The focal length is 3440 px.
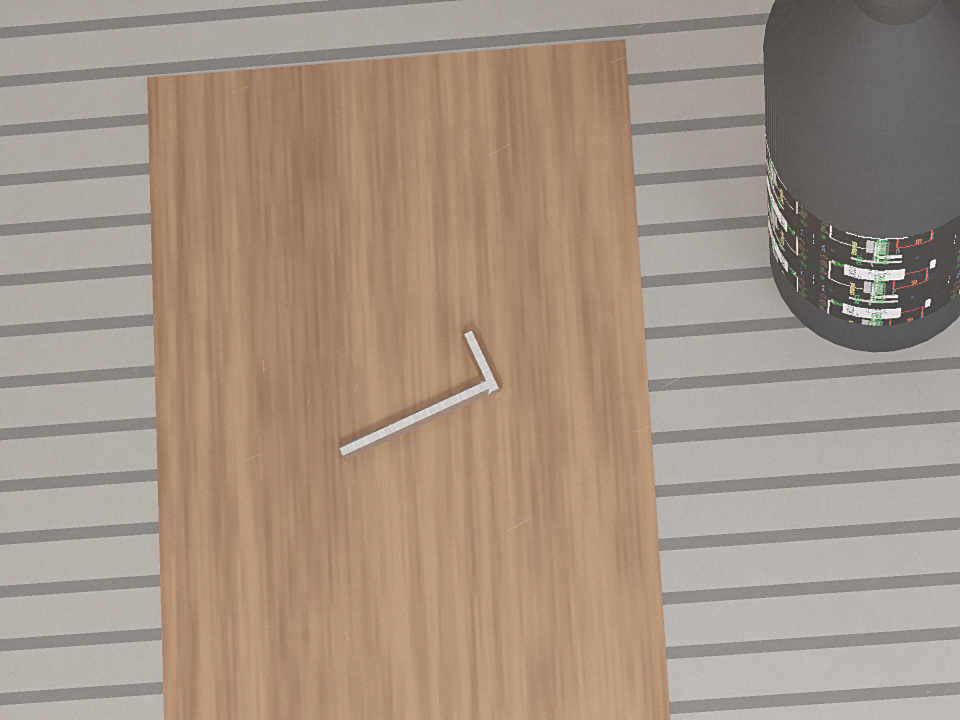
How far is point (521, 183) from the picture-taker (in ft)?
4.677

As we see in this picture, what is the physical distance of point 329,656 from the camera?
1380mm

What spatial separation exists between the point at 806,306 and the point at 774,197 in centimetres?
9.1

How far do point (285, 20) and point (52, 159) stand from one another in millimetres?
115

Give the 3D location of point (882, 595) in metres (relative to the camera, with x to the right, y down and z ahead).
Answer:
(0.160, 0.094, 1.367)

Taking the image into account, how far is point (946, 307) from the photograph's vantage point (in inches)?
53.54

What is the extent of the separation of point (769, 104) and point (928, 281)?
0.142 m

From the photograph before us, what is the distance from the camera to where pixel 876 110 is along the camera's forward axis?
45.32 inches

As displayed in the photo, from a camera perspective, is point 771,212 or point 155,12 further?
point 155,12

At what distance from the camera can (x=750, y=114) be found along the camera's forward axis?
142.5cm

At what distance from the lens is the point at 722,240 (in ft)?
4.633

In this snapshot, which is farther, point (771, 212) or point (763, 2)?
point (763, 2)

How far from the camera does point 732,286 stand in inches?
55.37

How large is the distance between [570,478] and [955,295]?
0.172 m

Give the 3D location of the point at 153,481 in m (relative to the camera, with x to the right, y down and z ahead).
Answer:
(-0.134, 0.050, 1.407)

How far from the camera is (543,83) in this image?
1.436 metres

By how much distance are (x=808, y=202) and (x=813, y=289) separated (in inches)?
4.12

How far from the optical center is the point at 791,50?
3.828 ft

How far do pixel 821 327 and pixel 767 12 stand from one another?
0.144 metres

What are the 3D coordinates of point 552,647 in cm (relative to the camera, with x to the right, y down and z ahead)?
(2.9, 11.5, 137.3)
